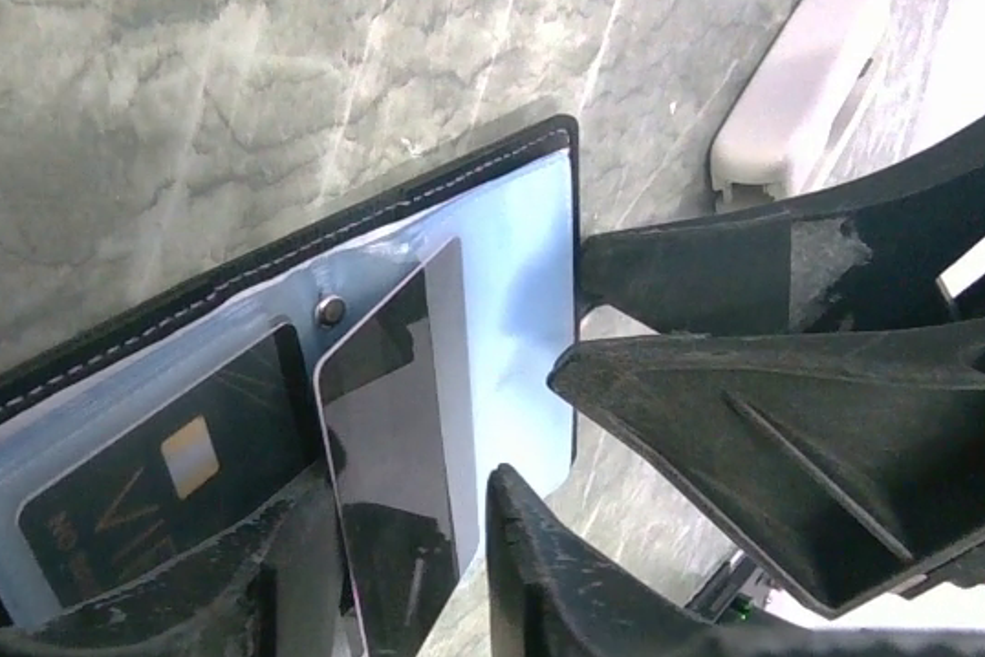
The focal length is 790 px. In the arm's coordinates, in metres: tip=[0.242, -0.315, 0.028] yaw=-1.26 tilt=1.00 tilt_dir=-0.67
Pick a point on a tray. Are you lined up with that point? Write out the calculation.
Tray: at (799, 61)
Going straight down, the gripper lands at: (377, 461)
Error right in the picture ≈ 0.206 m
Error up in the picture ≈ 0.072 m
Picture right, in the arm's axes = (cos(yaw), sin(yaw)) = (cos(-1.26), sin(-1.26)) = (0.306, -0.952)
Picture up, in the arm's axes = (-sin(yaw), cos(yaw)) = (0.952, 0.306)
Move = error right × picture right + error up × picture up = 0.206 × (0.306, -0.952) + 0.072 × (0.952, 0.306) = (0.132, -0.174) m
Goal = tip + move = (0.242, -0.315) + (0.132, -0.174) = (0.374, -0.489) m
Length of the move = √(0.132² + (-0.174)²) = 0.218 m
Lined up (within 0.02 m)? 0.218 ≥ 0.02, so no
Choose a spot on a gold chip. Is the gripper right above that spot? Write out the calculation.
Gold chip: at (191, 458)
Going straight down, the gripper lands at: (377, 461)
Error right in the picture ≈ -0.039 m
Error up in the picture ≈ 0.016 m
Picture right, in the arm's axes = (cos(yaw), sin(yaw)) = (cos(-1.26), sin(-1.26)) = (0.306, -0.952)
Picture up, in the arm's axes = (-sin(yaw), cos(yaw)) = (0.952, 0.306)
Move = error right × picture right + error up × picture up = -0.039 × (0.306, -0.952) + 0.016 × (0.952, 0.306) = (0.003, 0.042) m
Goal = tip + move = (0.242, -0.315) + (0.003, 0.042) = (0.245, -0.273) m
Length of the move = √(0.003² + 0.042²) = 0.042 m
Lined up (within 0.02 m)? 0.042 ≥ 0.02, so no
